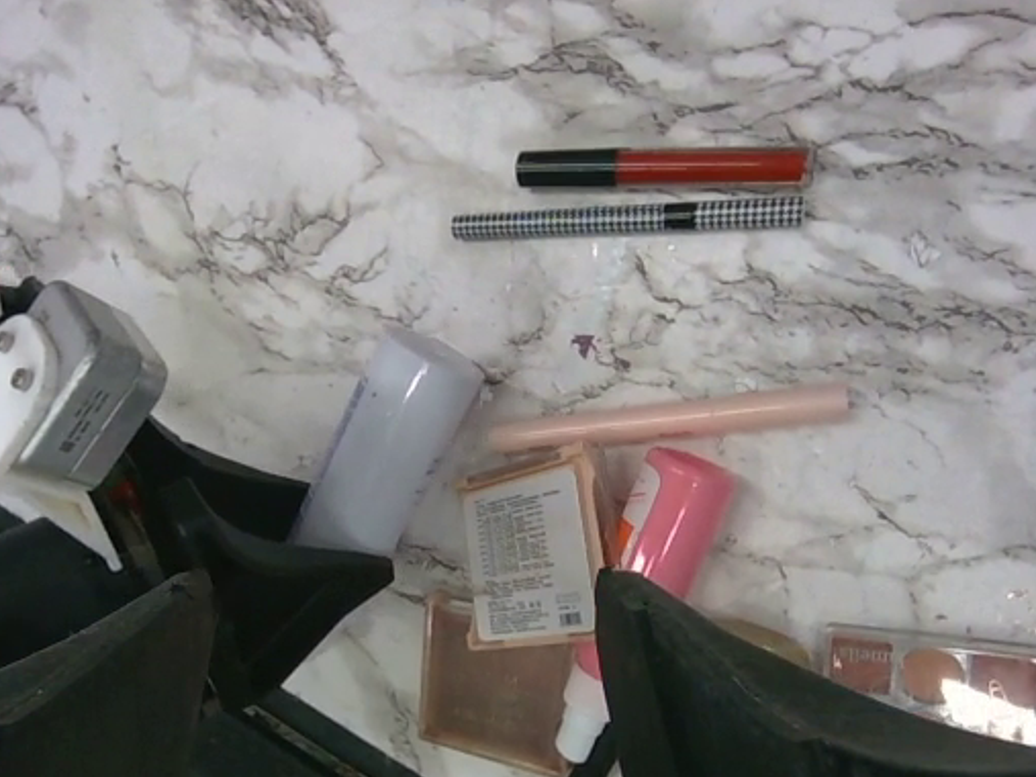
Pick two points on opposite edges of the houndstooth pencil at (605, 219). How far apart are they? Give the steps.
True size ~ 12.9 cm
Opposite edges: (452, 227), (803, 211)
Apparent size = sqrt((803 - 452)**2 + (227 - 211)**2) = 351 px
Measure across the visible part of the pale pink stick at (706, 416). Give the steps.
True size ~ 13.0 cm
Opposite edges: (489, 443), (848, 399)
Apparent size = sqrt((848 - 489)**2 + (443 - 399)**2) = 362 px
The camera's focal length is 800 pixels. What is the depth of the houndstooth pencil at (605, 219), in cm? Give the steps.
Distance from the camera = focal length * true size / apparent size = 800 * 12.9 / 351 = 29.4 cm
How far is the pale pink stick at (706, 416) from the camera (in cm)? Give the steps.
Distance from the camera = focal length * true size / apparent size = 800 * 13.0 / 362 = 28.7 cm
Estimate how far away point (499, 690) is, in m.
0.337
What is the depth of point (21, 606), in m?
0.223
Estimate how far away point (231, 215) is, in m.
0.378
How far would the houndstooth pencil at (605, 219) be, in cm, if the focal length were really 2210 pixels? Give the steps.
Distance from the camera = focal length * true size / apparent size = 2210 * 12.9 / 351 = 81.2 cm
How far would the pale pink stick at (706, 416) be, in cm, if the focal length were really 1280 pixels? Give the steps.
Distance from the camera = focal length * true size / apparent size = 1280 * 13.0 / 362 = 46.0 cm
